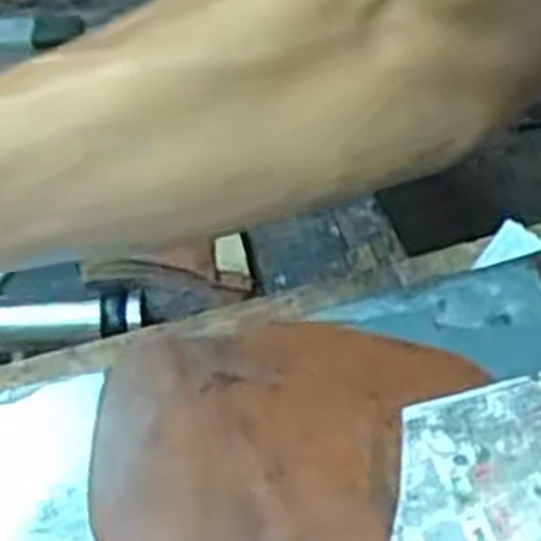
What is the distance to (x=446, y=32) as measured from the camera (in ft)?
1.00

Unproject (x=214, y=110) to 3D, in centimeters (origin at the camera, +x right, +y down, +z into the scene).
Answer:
(-1.7, -4.8, 31.2)

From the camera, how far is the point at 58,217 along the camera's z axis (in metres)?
0.32

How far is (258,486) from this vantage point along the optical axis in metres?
0.42

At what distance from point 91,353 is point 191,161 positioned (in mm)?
167

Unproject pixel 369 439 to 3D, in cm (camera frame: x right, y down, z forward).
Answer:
(4.0, 6.6, 42.6)

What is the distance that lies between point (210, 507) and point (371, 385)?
0.260ft

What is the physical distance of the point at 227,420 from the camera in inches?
17.00

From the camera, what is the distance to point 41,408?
0.45m

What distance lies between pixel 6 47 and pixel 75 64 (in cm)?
32.1

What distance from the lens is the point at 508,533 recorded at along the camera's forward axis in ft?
1.32

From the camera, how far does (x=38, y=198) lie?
31.2 centimetres

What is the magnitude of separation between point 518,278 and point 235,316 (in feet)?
0.41

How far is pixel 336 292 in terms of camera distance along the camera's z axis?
1.538ft

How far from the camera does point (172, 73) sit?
0.31 m

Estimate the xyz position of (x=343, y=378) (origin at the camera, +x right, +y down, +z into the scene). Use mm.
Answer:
(30, 44, 440)
